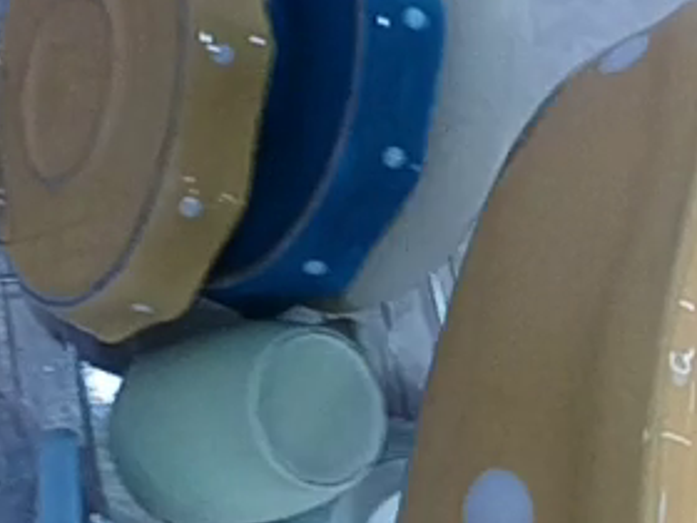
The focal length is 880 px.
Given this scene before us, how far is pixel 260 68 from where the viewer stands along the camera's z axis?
0.270 meters

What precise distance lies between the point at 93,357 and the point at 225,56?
195mm

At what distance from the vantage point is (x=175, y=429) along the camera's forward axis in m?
0.309

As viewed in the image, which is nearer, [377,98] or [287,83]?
[377,98]

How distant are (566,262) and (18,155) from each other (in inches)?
12.54

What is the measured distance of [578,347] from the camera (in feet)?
0.224

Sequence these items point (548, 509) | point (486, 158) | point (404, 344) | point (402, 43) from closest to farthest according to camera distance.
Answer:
point (548, 509)
point (402, 43)
point (486, 158)
point (404, 344)

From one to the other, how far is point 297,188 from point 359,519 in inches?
5.30

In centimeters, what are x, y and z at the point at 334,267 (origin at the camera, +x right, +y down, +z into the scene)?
(-0.5, 0.2, 30.8)

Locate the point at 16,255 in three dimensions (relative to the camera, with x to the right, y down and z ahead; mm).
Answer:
(-138, -1, 349)

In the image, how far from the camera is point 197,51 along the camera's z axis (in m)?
0.263

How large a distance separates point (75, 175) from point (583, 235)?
0.270 meters

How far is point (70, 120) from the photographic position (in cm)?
31.8

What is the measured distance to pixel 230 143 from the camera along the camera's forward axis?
0.892 ft

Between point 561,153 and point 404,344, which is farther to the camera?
point 404,344

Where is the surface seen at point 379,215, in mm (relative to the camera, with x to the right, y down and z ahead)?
(10, -15, 297)

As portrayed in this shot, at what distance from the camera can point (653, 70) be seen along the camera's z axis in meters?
0.079

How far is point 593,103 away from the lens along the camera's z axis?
81 mm

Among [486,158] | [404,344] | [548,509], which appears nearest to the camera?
[548,509]

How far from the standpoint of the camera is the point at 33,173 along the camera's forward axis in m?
0.338

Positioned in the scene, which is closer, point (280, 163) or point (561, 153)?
point (561, 153)

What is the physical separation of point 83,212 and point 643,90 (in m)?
0.260

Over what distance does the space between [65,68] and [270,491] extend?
17.5 cm
